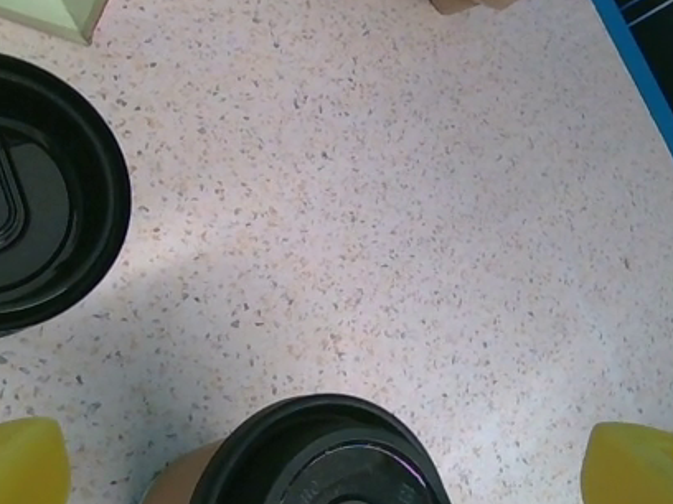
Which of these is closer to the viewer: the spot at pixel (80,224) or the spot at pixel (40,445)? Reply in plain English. That's the spot at pixel (40,445).
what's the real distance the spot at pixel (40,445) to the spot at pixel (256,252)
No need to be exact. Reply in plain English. Roughly 22cm.
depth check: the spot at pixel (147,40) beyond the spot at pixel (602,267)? No
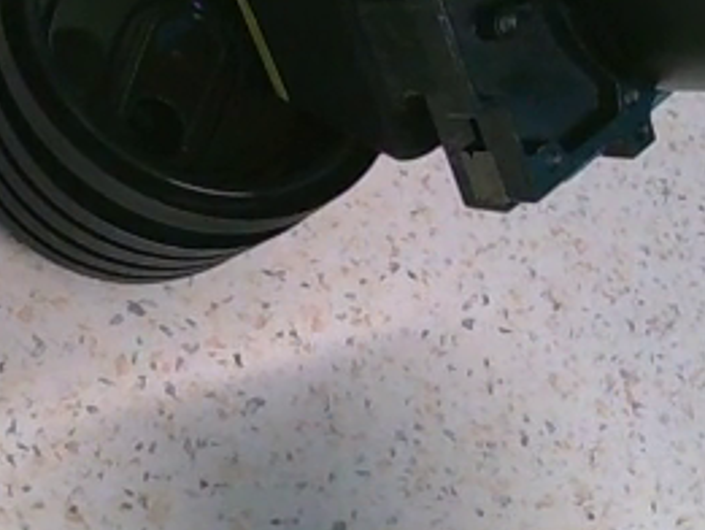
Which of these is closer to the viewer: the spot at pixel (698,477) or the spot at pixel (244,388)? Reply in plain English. That's the spot at pixel (244,388).
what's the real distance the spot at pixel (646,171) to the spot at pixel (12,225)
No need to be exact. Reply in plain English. Roughly 21cm.
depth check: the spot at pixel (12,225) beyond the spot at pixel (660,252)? No
